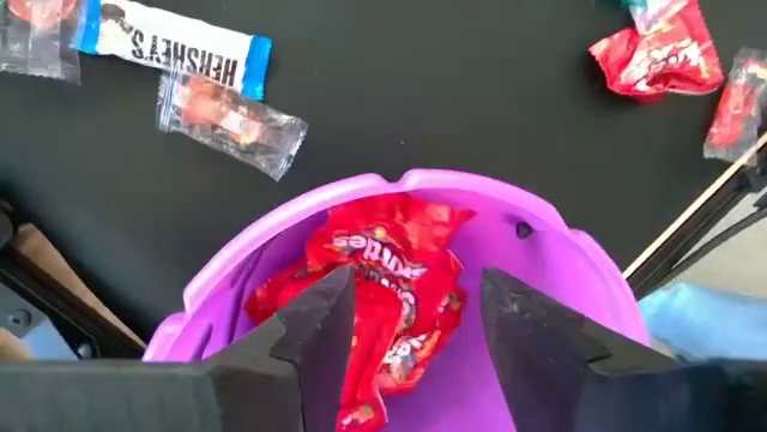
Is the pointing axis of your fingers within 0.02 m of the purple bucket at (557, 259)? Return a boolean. False
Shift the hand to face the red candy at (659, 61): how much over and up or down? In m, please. The move is 0.163 m to the right and 0.066 m up.
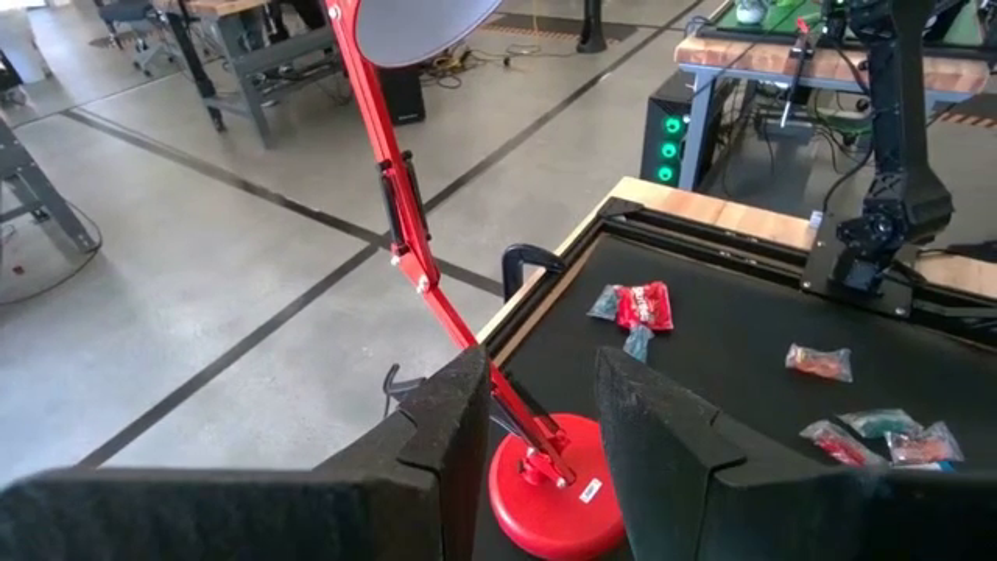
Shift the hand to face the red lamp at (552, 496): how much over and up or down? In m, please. The move is 0.037 m to the right and 0.299 m down.
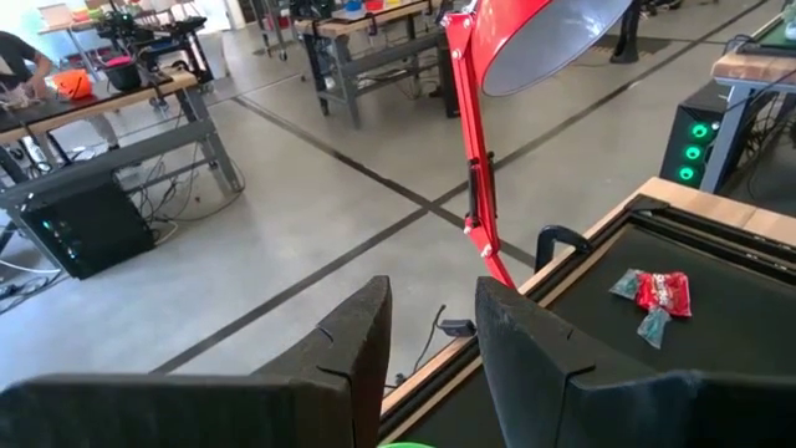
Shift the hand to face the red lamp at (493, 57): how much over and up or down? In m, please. The move is 0.051 m to the right and 0.070 m up.
